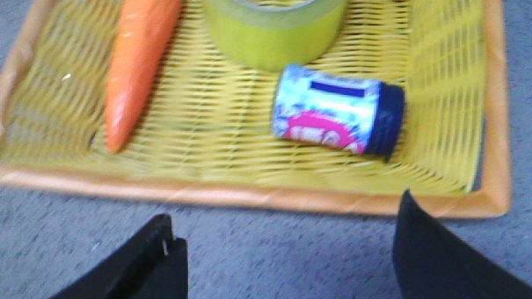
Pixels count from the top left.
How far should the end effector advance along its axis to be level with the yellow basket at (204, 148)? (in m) 0.18 m along the approach axis.
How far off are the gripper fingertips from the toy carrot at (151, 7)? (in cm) Approximately 25 cm.
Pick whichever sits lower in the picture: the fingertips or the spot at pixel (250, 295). The spot at pixel (250, 295) is lower in the picture.
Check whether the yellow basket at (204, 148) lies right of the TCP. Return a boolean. false
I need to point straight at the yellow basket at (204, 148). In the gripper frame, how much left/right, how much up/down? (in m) Move the gripper 0.06 m left and 0.05 m down.
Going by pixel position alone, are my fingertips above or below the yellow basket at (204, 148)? The fingertips appear below the yellow basket at (204, 148) in the image.
